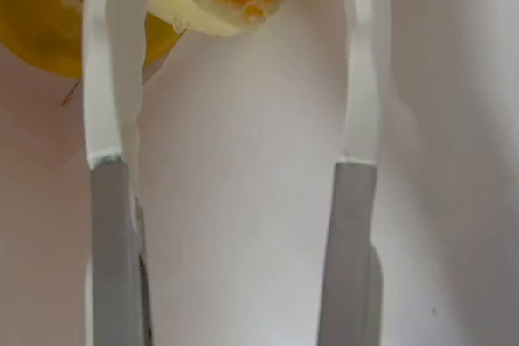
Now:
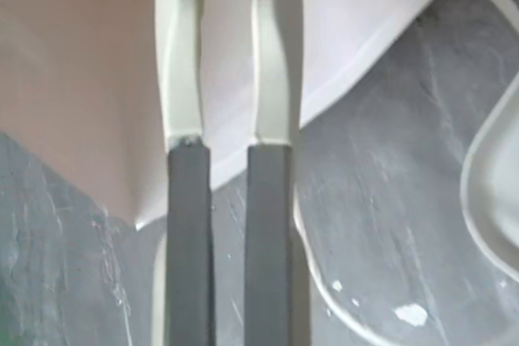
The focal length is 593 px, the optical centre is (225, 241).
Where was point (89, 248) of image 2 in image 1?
out of view
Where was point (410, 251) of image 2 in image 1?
out of view
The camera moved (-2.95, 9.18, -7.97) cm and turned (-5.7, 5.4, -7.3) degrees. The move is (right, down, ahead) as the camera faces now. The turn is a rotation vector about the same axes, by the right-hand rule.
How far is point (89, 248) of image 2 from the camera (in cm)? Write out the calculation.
Match in image 1: out of view, so can't triangulate
Estimated depth ~ 36.6 cm
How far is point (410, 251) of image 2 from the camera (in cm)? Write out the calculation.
Match in image 1: out of view, so can't triangulate
Estimated depth ~ 25.5 cm
